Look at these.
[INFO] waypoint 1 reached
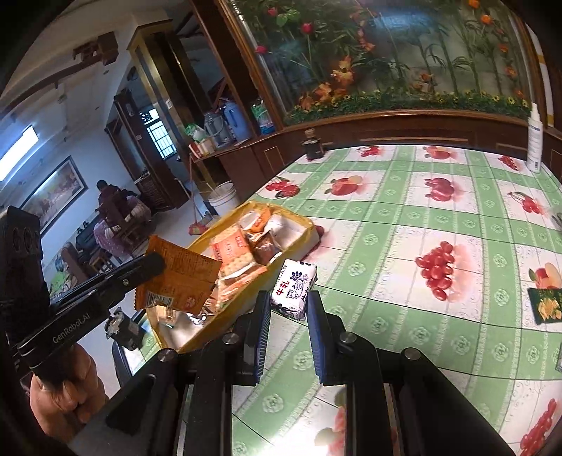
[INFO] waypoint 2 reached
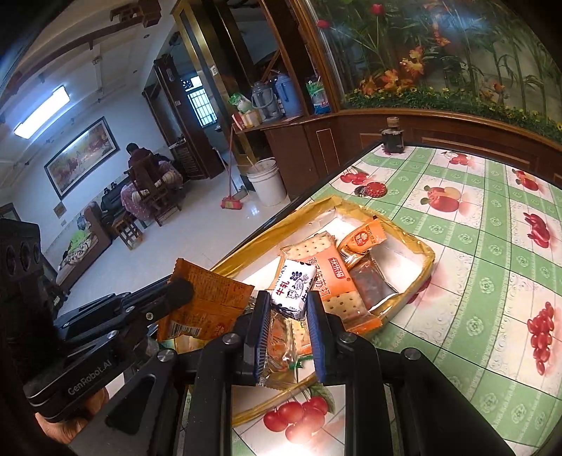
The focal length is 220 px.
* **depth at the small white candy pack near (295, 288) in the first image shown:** 120 mm
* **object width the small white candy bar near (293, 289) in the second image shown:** 19 mm
